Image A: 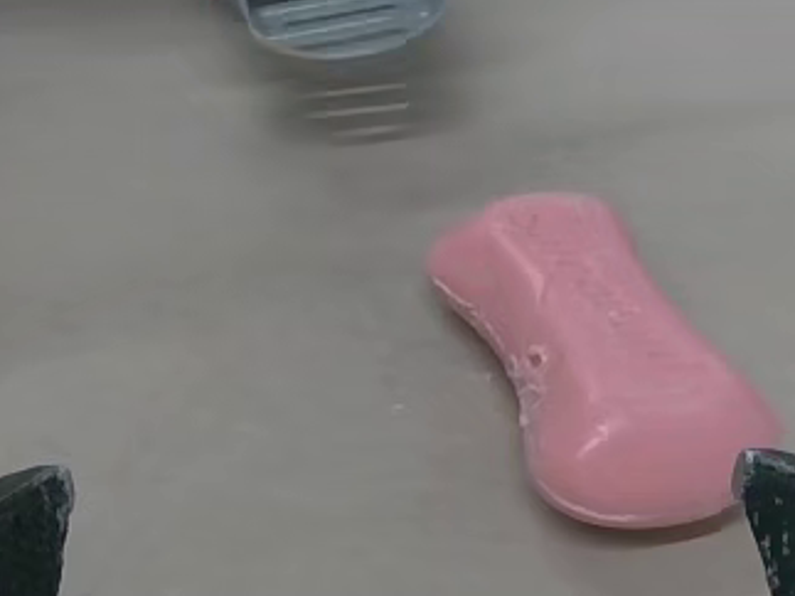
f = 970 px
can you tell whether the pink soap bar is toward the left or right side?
Right.
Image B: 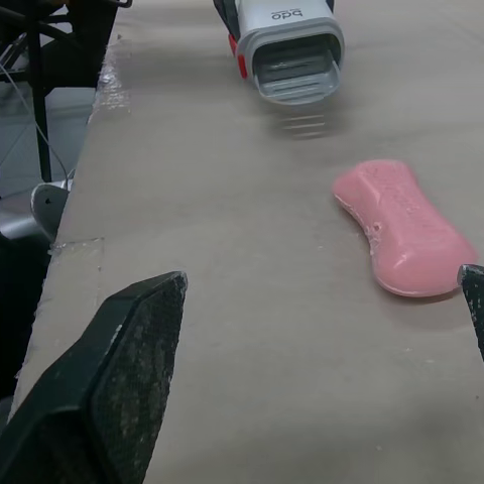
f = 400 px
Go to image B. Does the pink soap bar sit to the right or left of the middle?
Right.
